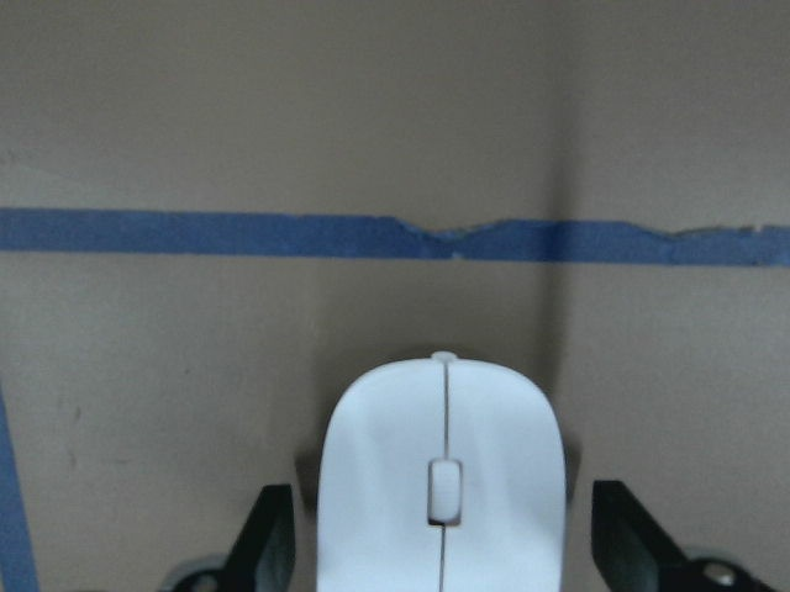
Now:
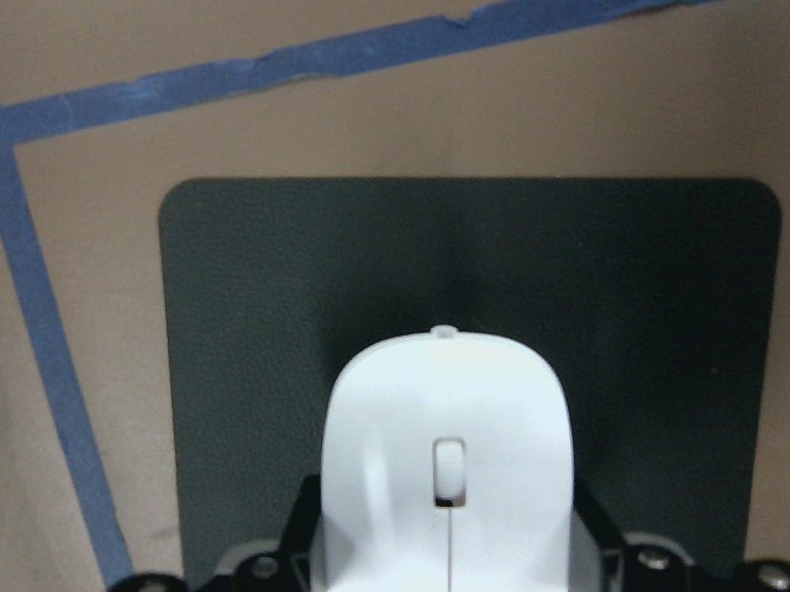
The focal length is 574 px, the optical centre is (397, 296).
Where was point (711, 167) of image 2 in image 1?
out of view
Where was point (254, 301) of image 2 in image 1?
out of view
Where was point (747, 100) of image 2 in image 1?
out of view
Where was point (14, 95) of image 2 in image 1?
out of view
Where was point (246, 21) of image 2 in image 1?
out of view
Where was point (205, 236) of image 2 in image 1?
out of view
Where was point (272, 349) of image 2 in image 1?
out of view
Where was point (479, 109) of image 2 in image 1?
out of view
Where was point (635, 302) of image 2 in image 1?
out of view
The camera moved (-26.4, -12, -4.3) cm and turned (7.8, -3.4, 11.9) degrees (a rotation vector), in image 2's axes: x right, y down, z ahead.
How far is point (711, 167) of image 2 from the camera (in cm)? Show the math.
Same point in image 1: out of view, so can't triangulate
Depth by eye: about 15.0 cm
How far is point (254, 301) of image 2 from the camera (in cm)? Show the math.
Same point in image 1: out of view, so can't triangulate
Depth by eye: about 15.6 cm
